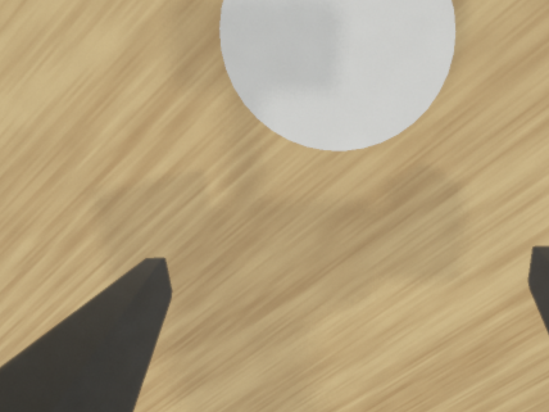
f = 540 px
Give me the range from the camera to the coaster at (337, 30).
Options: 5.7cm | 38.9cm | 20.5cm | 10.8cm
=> 20.5cm
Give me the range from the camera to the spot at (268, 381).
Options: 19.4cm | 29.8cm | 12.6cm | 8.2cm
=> 29.8cm
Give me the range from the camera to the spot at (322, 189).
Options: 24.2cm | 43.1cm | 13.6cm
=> 24.2cm
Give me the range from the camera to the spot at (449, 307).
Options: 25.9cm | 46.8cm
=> 25.9cm
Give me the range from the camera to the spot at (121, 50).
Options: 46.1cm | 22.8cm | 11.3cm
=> 22.8cm
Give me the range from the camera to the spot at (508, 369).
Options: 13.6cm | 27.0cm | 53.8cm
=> 27.0cm
